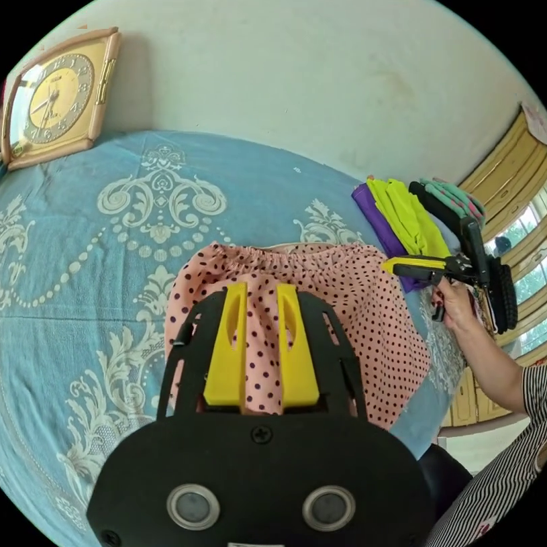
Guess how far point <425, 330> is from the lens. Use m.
0.507 m
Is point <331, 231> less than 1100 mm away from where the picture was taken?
Yes
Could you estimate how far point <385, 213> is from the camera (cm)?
61.3 cm
